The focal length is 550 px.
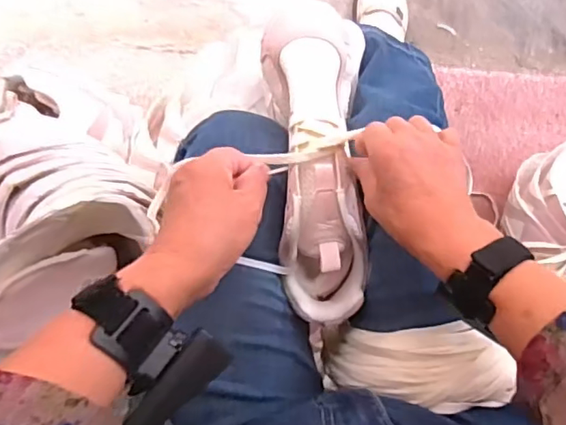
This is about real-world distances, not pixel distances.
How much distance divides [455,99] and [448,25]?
0.434ft

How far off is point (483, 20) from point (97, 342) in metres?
0.818

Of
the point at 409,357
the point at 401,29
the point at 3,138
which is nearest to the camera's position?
the point at 409,357

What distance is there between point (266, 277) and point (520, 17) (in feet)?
2.339

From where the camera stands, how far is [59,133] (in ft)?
2.236

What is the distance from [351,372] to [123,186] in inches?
11.45

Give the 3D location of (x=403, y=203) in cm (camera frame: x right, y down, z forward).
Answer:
(8.3, -0.6, 36.0)

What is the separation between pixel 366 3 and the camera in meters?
0.856

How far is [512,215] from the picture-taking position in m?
0.767

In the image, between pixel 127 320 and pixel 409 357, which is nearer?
pixel 127 320

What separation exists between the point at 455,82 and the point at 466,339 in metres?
0.578

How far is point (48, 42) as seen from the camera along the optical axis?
94.7cm

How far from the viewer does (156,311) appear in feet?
1.083

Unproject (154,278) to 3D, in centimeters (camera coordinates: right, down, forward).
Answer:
(-6.8, 3.7, 33.4)

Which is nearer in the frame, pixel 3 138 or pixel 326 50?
pixel 326 50

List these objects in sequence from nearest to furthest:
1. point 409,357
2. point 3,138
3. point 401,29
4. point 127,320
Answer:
point 127,320, point 409,357, point 3,138, point 401,29

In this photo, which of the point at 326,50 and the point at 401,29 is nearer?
the point at 326,50

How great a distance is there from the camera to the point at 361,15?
0.836 m

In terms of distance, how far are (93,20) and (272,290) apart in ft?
2.241

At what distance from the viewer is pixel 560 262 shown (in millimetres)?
712

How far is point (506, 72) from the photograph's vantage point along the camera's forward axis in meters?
0.871

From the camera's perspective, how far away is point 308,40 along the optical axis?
435mm

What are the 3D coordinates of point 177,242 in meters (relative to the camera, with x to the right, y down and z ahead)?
(-0.058, 0.018, 0.347)
